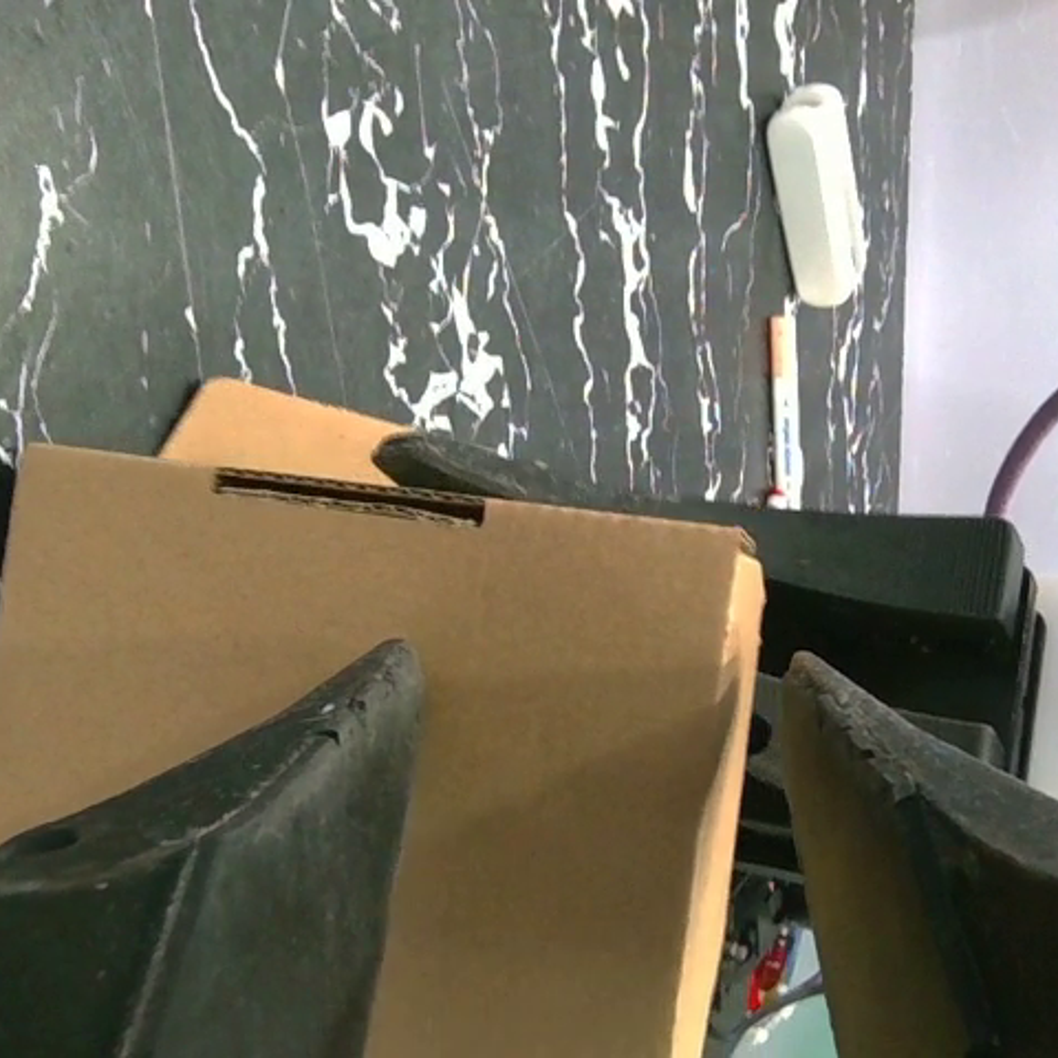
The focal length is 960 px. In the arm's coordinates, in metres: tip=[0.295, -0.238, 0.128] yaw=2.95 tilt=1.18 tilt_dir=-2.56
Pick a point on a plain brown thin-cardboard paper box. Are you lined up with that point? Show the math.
Plain brown thin-cardboard paper box: pixel (210, 585)
Where the gripper would land if lowered vertically: (596, 651)
Gap right in the image: about -0.021 m
Gap up in the image: about 0.007 m
Image right, in the arm's axes = (cos(yaw), sin(yaw)) = (cos(2.95), sin(2.95)) = (-0.982, 0.190)
Image up, in the arm's axes = (-sin(yaw), cos(yaw)) = (-0.190, -0.982)
Move = gap right * image right + gap up * image up = -0.021 * (-0.982, 0.190) + 0.007 * (-0.190, -0.982) = (0.019, -0.011) m
New position = tip + move = (0.295, -0.238) + (0.019, -0.011) = (0.314, -0.249) m
Distance to move = sqrt(0.019^2 + (-0.011)^2) = 0.022 m
Lined up (within 0.02 m)? 0.022 >= 0.02, so no
